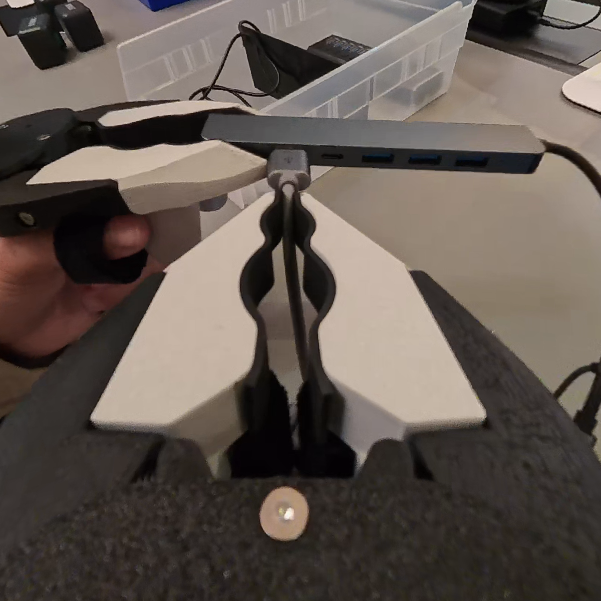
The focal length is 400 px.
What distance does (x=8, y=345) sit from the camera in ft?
0.726

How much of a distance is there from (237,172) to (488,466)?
0.120m

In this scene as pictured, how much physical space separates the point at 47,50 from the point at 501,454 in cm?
79.2

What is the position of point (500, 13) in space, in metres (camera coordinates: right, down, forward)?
(0.250, -0.362, 0.455)

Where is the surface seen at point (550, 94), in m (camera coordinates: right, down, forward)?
(0.262, -0.219, 0.397)

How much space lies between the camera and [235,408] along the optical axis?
7.3cm

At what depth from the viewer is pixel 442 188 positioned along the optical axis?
341mm

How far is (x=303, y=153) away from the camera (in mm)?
147

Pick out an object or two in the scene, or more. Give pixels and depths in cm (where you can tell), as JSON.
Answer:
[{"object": "grey USB plug", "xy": [288, 166], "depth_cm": 14.2}, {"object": "grey USB hub", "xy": [373, 131], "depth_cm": 15.1}, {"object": "clear plastic bin", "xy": [384, 46]}]

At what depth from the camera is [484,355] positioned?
7.8cm

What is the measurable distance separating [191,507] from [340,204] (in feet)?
1.033

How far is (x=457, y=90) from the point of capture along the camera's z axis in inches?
16.51

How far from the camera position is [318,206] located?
4.64 inches

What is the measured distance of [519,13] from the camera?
0.462 meters

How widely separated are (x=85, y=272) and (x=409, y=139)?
0.460 feet
